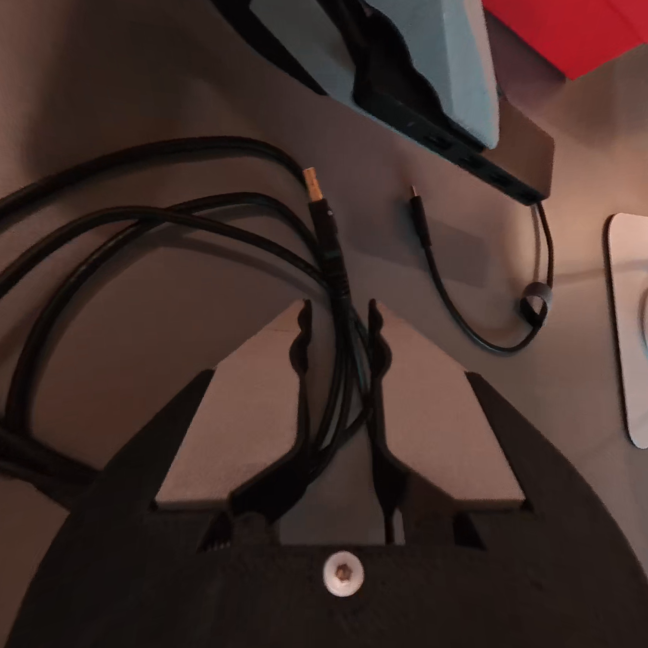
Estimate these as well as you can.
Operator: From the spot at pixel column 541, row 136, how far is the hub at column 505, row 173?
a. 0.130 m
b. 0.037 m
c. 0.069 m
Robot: b
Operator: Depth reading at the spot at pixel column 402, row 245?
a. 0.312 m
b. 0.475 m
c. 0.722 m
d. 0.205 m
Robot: d
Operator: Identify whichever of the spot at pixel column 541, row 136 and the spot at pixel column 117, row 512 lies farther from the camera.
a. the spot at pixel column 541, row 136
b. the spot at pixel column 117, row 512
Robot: a
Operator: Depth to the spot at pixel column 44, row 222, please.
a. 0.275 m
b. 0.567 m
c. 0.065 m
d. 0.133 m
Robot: d
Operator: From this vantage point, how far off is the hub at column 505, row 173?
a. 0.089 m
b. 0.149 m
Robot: b
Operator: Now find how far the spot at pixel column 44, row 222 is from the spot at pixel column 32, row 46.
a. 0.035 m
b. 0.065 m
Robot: b
